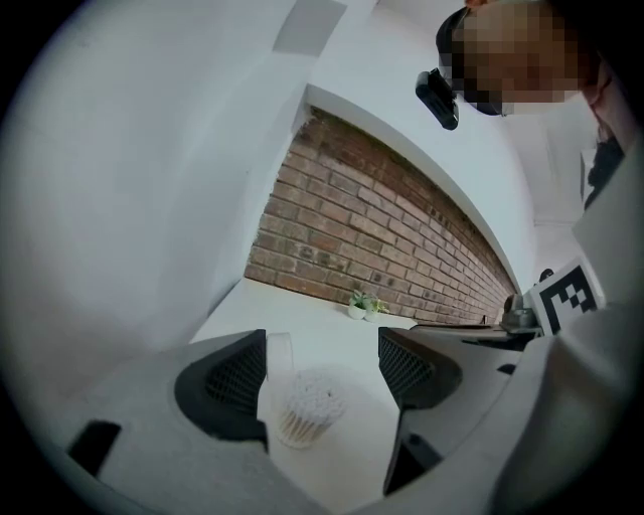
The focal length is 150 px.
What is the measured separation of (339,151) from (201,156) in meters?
0.48

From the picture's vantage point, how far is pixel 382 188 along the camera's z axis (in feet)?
1.90

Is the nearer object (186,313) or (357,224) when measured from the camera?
(186,313)

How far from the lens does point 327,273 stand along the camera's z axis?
1.851 feet

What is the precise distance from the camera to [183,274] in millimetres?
206

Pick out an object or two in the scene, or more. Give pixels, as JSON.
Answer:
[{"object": "container", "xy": [302, 404]}, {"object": "clear round lid", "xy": [280, 352]}]

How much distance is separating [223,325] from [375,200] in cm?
63.4

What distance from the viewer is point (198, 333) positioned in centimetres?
18.9

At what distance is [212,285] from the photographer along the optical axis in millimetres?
297

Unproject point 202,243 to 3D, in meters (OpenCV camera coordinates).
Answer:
(-0.223, -0.024, 0.240)

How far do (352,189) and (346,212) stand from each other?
96 millimetres

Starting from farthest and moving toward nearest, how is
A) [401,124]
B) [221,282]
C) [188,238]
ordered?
[401,124] > [221,282] > [188,238]

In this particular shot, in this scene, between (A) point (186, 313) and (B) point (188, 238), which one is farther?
(A) point (186, 313)

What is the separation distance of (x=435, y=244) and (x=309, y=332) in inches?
30.17

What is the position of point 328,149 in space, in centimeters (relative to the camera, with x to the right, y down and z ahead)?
(2.4, -40.7, 50.4)

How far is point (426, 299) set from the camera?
72.9cm

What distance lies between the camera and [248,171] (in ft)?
0.93

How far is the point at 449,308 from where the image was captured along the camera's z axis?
0.81m
